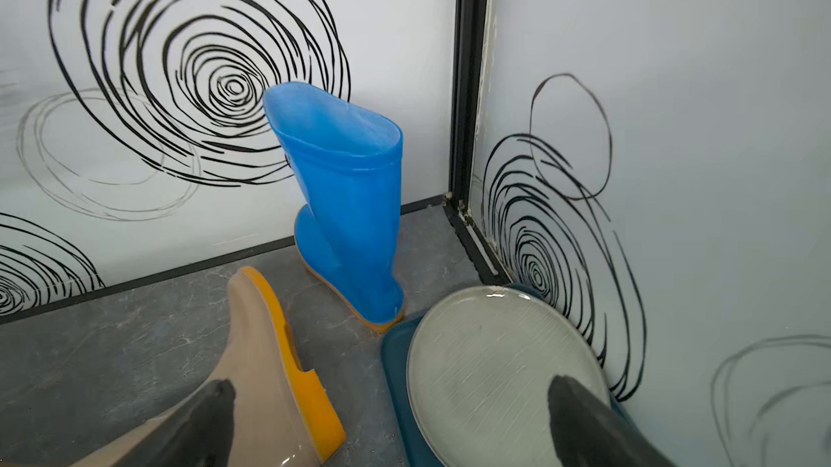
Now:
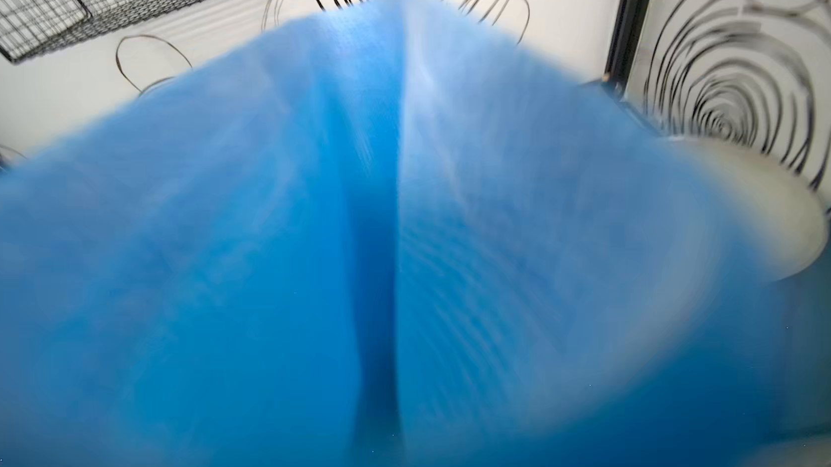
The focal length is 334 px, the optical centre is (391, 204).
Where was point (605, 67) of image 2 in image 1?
[448, 184]
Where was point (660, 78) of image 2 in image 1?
[490, 207]
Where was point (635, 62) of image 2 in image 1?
[471, 183]
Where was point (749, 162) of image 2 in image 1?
[553, 323]
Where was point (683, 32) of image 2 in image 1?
[500, 175]
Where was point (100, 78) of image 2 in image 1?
out of view
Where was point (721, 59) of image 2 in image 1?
[527, 213]
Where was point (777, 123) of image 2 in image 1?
[570, 291]
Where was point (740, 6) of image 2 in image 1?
[533, 174]
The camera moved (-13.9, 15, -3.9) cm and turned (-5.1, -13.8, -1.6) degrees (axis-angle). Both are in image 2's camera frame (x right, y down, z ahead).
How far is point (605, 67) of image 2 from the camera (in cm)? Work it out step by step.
Match in image 1: (448, 184)
Lens distortion: small, but non-square pixels can throw off triangulation
Depth by eye: about 60.2 cm
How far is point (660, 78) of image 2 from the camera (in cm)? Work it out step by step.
Match in image 1: (490, 207)
Lens distortion: small, but non-square pixels can throw off triangulation
Depth by eye: about 52.4 cm
